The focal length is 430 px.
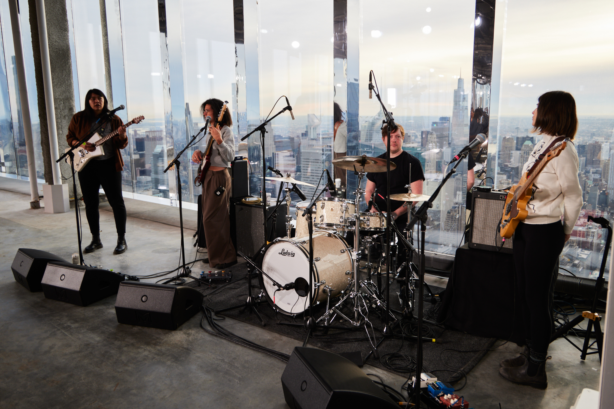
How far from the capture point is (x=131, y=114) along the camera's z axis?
7241 millimetres

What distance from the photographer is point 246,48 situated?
17.9ft

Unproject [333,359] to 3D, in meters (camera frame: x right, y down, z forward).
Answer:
(0.13, 0.77, 2.15)

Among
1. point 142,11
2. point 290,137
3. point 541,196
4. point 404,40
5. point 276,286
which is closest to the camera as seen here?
point 541,196

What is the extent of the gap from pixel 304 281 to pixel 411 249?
1.24 m

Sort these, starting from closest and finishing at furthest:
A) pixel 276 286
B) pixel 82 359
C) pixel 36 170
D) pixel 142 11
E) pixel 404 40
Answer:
pixel 82 359 < pixel 276 286 < pixel 404 40 < pixel 142 11 < pixel 36 170

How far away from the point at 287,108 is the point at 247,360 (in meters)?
1.98

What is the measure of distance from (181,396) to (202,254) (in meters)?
2.83

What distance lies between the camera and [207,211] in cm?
458

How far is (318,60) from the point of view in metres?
4.93

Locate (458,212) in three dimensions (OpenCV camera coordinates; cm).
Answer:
(152, 8, 434)

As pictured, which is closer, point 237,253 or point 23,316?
point 23,316

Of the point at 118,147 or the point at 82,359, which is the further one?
the point at 118,147

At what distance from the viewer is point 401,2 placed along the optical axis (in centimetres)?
431

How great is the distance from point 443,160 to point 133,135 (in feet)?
17.5

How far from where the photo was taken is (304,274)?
3.27 meters

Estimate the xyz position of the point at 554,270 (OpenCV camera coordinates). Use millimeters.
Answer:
(1401, 372, 2440)

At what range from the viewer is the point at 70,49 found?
7.66m

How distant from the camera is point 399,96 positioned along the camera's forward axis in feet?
14.7

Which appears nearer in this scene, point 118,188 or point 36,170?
point 118,188

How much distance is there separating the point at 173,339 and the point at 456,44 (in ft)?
11.8

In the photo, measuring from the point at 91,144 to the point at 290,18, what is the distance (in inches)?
106

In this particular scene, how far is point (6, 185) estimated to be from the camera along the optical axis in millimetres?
10447
